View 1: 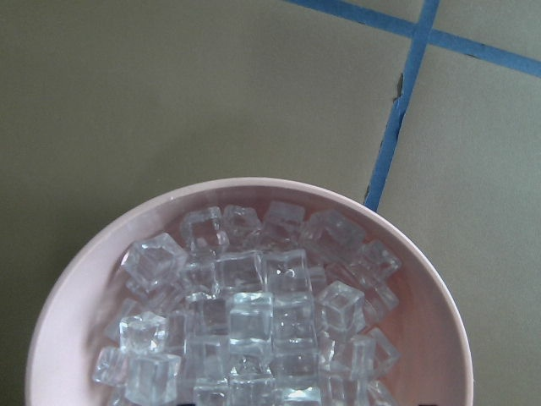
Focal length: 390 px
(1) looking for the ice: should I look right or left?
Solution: Left
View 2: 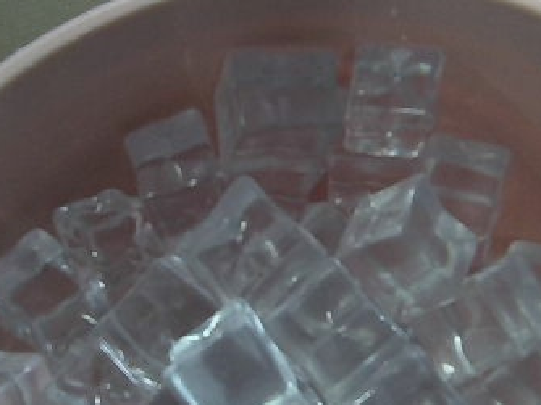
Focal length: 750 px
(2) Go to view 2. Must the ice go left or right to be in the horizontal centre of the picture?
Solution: Left
